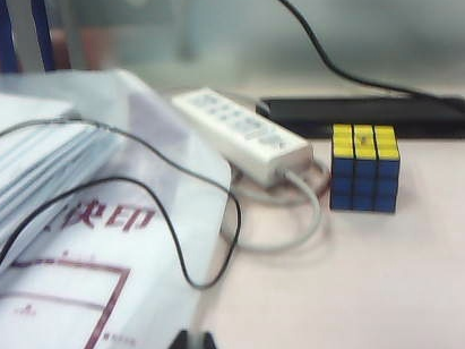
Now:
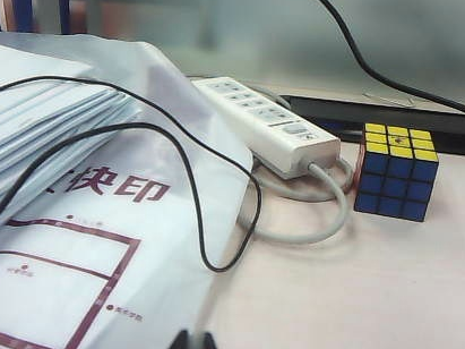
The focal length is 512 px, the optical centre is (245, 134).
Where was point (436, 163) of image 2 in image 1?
[397, 162]
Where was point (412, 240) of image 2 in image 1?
[384, 234]
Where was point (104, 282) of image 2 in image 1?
[100, 313]
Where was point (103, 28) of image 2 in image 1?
[85, 54]
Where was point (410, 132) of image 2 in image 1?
[375, 131]
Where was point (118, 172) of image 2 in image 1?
[107, 204]
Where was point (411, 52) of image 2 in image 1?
[381, 42]
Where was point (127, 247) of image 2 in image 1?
[118, 277]
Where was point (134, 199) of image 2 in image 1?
[123, 229]
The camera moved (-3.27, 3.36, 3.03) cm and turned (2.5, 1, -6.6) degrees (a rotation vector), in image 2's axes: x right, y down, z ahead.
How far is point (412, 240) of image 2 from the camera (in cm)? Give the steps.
In image 1: (384, 234)
Lens distortion: small
Corrected for the turn = (384, 234) rotated by (-2.5, -1, 6.6) degrees = (362, 272)
Shift in x = 362 − 412 = -50 px
Pixels from centre = 362 − 245 = 117 px
Depth = (focal length × move right − pixels from centre × move ahead) ÷ shift = (512 × (-3.27) − 117 × 3.03) ÷ (-50) = (-1674.24 − 354.51) ÷ (-50) = -2028.75 ÷ (-50) = 40.6 cm
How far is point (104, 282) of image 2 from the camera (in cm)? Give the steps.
In image 1: (100, 313)
Lens distortion: small
Corrected for the turn = (100, 313) rotated by (-2.5, -1, 6.6) degrees = (67, 321)
Shift in y = 321 − 282 = 39 px
Pixels from centre = 321 − 134 = 187 px
Depth = (focal length × move down − pixels from centre × move ahead) ÷ shift = (512 × 3.36 − 187 × 3.03) ÷ 39 = (1720.32 − 566.61) ÷ 39 = 1153.71 ÷ 39 = 29.6 cm
